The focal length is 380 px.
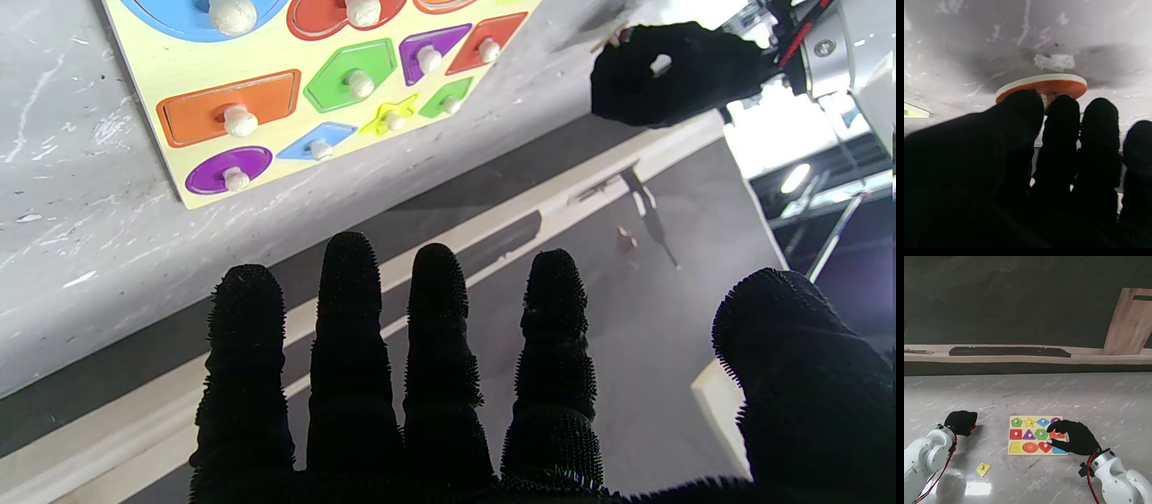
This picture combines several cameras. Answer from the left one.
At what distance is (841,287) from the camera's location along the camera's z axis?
11.683 ft

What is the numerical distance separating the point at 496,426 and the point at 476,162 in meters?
0.43

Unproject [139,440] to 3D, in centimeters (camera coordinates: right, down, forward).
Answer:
(-33.4, 20.4, 41.6)

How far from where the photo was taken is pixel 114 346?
0.42m

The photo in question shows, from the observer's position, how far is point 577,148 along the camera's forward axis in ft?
2.55

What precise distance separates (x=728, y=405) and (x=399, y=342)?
779mm

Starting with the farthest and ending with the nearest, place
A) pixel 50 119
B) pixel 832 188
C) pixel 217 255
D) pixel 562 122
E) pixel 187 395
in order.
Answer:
pixel 832 188, pixel 562 122, pixel 187 395, pixel 217 255, pixel 50 119

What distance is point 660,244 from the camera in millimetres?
836

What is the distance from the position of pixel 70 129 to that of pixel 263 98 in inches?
2.77

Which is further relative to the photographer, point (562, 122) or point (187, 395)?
point (562, 122)

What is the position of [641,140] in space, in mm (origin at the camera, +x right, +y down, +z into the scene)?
(452, -263, 864)

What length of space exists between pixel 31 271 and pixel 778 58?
526mm

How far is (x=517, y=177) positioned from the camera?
704 millimetres

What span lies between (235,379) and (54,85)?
11.6cm

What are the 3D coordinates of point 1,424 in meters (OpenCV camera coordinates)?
(-0.437, 0.167, 0.368)

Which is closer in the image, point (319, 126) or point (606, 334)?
point (319, 126)

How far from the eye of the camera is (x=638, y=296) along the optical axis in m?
0.79

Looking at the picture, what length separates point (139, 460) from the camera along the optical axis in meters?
0.41

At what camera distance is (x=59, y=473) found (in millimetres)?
382

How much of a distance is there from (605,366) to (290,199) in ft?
2.11

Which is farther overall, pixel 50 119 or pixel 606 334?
pixel 606 334

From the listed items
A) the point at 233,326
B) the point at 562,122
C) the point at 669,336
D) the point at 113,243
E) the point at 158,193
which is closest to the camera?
the point at 233,326

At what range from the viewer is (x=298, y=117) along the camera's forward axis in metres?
0.20
